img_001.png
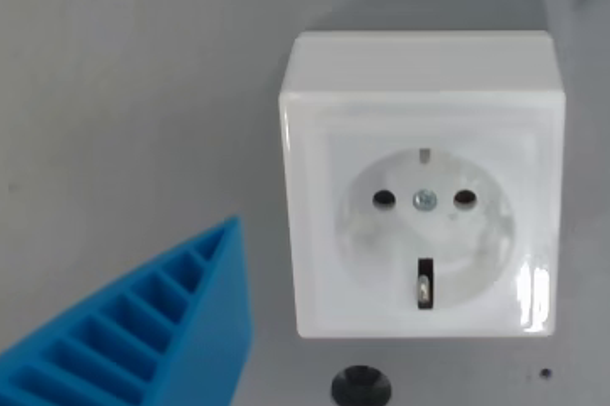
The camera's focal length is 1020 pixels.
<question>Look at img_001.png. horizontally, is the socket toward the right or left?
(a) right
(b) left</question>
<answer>a</answer>
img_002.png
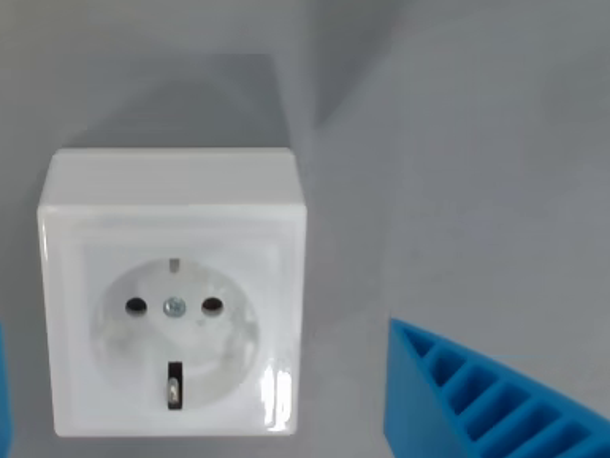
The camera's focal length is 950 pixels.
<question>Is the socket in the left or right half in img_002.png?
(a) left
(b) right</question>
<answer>a</answer>
